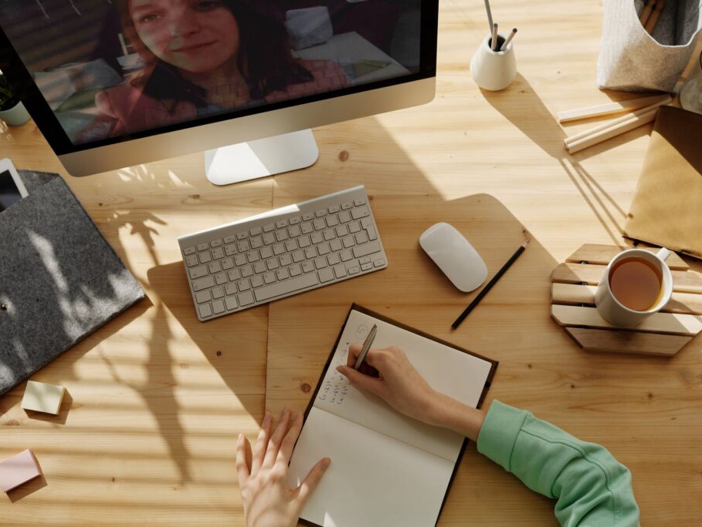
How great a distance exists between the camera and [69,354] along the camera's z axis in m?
0.87

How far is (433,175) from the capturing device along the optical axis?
944mm

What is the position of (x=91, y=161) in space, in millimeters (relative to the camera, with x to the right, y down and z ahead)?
(-350, -138, 825)

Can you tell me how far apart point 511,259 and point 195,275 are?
464 mm

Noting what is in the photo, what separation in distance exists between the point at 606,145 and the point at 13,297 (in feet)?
3.04

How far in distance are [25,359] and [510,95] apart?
0.84 m

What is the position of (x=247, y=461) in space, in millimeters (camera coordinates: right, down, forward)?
(-137, 263, 800)

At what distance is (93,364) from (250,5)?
1.76 ft

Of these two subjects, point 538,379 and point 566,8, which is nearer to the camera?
point 538,379

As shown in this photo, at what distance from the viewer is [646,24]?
952 millimetres

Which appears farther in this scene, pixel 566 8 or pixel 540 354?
pixel 566 8

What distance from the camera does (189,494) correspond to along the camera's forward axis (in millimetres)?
799

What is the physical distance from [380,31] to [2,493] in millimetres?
775

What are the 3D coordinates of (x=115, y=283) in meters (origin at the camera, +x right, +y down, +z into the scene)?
(-0.35, 0.03, 0.89)

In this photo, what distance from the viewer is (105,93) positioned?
2.42 feet

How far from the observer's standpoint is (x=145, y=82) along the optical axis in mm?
733

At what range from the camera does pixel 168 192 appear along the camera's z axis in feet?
3.15

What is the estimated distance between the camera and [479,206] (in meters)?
0.92

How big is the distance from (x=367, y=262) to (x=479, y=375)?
0.23m

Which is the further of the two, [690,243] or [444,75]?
[444,75]

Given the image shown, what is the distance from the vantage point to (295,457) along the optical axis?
79 centimetres
